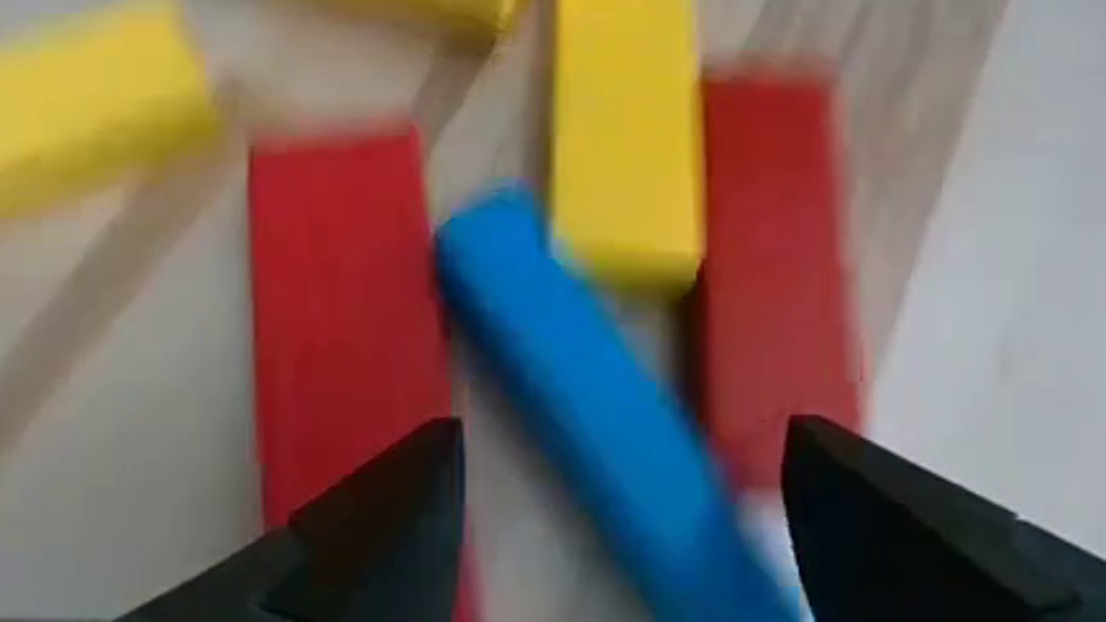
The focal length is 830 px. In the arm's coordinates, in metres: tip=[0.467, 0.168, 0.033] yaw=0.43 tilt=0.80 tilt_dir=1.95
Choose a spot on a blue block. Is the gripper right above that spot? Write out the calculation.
Blue block: pixel (597, 426)
Where the gripper would land: (615, 472)
Offset right in the picture: about -0.002 m
Offset up in the picture: about 0.007 m
Picture right, in the arm's axes = (cos(yaw), sin(yaw)) = (cos(0.43), sin(0.43)) = (0.909, 0.417)
Picture up, in the arm's axes = (-sin(yaw), cos(yaw)) = (-0.417, 0.909)
Move = offset right * picture right + offset up * picture up = -0.002 * (0.909, 0.417) + 0.007 * (-0.417, 0.909) = (-0.005, 0.006) m
Target = tip + move = (0.467, 0.168) + (-0.005, 0.006) = (0.462, 0.174) m
Length of the move = sqrt((-0.005)^2 + 0.006^2) = 0.008 m
Lined up (within 0.02 m)? 0.008 < 0.02, so yes
